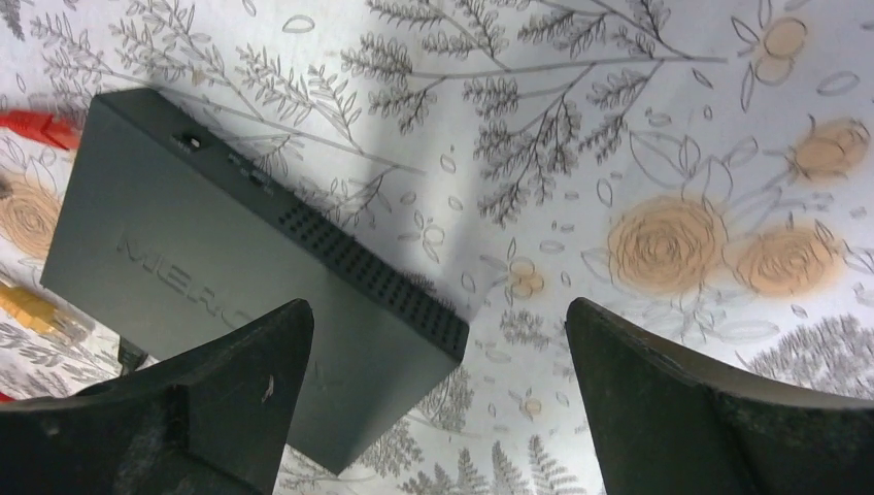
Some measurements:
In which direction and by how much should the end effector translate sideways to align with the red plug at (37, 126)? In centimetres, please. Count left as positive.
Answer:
15.7
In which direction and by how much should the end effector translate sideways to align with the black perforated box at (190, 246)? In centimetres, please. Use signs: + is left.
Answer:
9.5
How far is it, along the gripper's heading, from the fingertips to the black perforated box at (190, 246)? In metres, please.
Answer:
0.028
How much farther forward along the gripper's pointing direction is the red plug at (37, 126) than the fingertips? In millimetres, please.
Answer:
66
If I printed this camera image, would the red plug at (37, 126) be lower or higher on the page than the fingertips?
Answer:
higher
